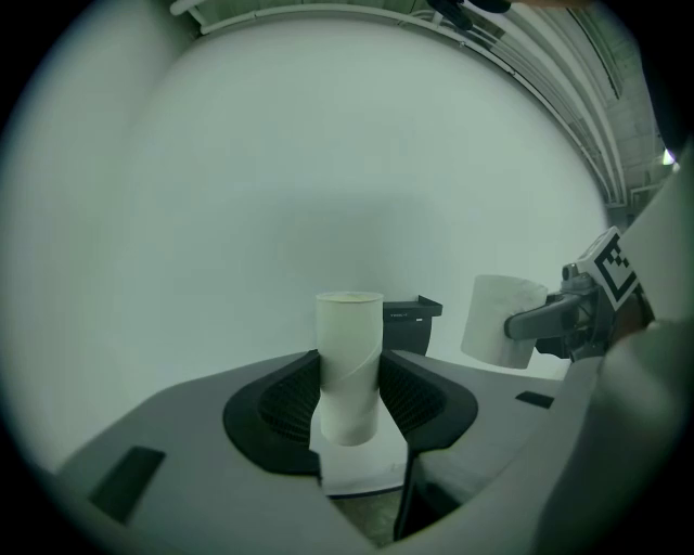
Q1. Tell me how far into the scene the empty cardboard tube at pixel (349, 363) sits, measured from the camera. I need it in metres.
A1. 0.068

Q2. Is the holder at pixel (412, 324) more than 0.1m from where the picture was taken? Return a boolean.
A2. True

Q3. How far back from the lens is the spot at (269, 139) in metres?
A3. 0.300

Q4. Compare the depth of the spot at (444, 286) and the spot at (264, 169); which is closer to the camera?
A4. spot at (264, 169)

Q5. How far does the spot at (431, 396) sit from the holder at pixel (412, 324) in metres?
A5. 0.261

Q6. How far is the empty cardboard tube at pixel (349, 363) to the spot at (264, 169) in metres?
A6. 0.412

